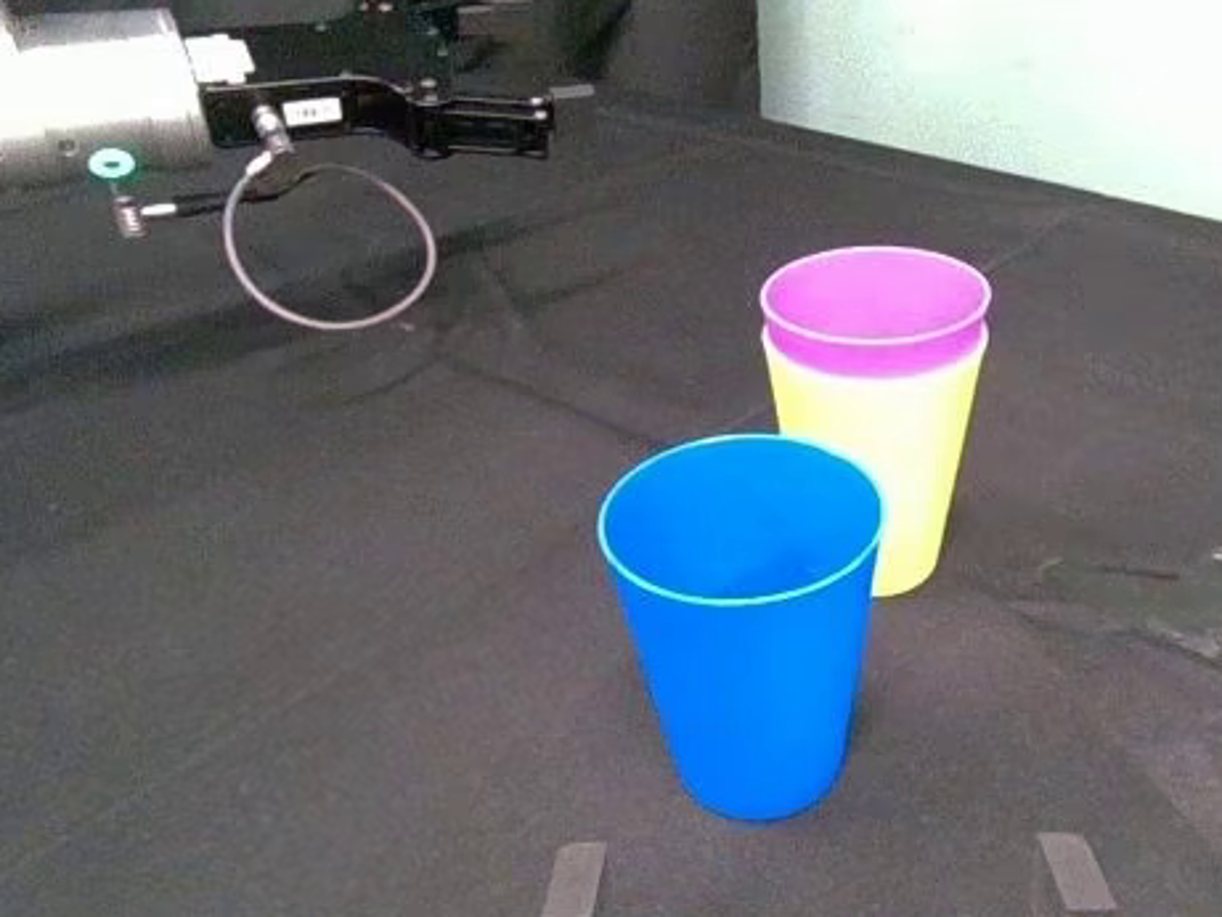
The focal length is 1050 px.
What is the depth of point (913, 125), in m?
0.986
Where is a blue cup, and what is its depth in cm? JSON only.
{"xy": [746, 616], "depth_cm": 20.7}
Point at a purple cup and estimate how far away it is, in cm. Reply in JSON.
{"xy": [876, 308], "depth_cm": 32.2}
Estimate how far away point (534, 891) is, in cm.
25.0
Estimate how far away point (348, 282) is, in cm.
54.7
